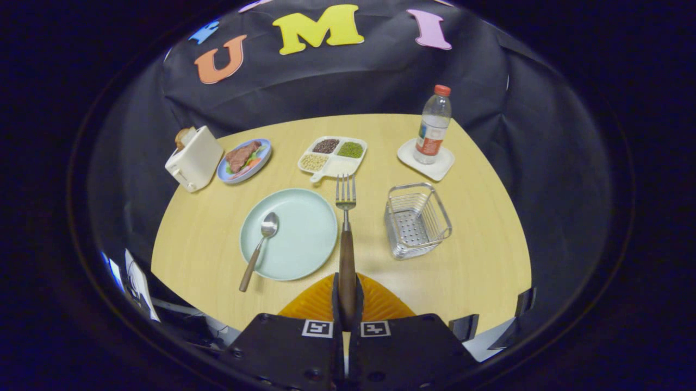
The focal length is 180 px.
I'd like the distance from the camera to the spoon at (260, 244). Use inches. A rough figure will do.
11 inches

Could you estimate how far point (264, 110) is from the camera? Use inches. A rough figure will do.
25 inches

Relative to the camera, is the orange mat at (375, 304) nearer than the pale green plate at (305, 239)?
Yes

